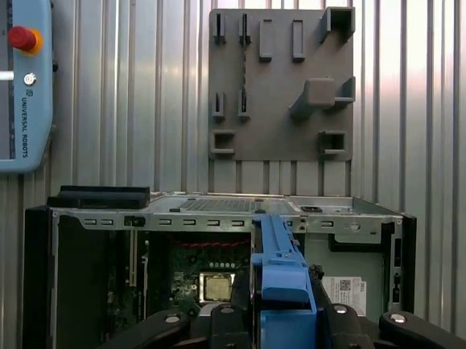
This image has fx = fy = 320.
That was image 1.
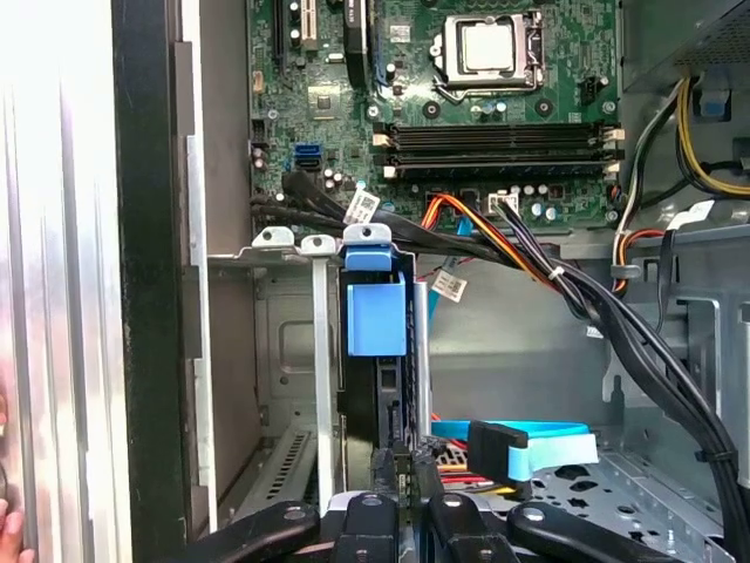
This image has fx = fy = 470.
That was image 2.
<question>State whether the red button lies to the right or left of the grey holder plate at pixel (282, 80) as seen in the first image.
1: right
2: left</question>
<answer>2</answer>
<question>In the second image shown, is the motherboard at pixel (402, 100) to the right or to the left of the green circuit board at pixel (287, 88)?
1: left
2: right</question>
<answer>2</answer>
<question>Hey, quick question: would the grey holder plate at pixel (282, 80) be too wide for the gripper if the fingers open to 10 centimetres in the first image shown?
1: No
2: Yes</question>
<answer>2</answer>
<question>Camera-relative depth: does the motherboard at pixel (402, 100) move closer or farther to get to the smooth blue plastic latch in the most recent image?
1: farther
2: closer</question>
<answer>2</answer>
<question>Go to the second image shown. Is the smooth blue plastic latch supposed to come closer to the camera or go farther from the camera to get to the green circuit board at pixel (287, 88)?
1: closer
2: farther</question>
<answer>2</answer>
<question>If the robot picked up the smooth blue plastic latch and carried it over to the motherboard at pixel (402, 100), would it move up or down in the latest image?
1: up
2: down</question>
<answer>1</answer>
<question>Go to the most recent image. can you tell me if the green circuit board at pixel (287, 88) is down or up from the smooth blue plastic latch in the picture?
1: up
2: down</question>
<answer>1</answer>
